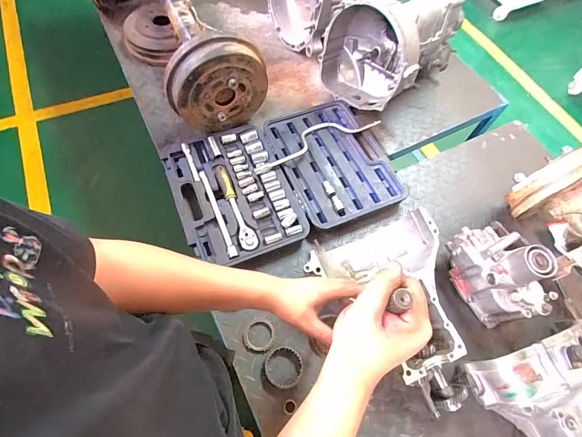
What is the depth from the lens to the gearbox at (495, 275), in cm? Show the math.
Edge pixels: (449, 273), (557, 273)
Actual size across the line of sight ≈ 23.9 cm
Size in the image = 557 − 449 = 108 px
Focal length ≈ 320 px
Depth = focal length × actual size / size in the image = 320 × 23.9 / 108 = 70.8 cm
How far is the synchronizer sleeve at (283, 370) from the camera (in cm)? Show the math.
Edge pixels: (283, 346), (283, 389)
Actual size across the line of sight ≈ 9.1 cm
Size in the image = 389 − 346 = 43 px
Depth = focal length × actual size / size in the image = 320 × 9.1 / 43 = 67.7 cm
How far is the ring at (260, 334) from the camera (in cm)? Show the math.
Edge pixels: (262, 319), (262, 352)
Actual size across the line of sight ≈ 7.1 cm
Size in the image = 352 − 319 = 33 px
Depth = focal length × actual size / size in the image = 320 × 7.1 / 33 = 68.8 cm
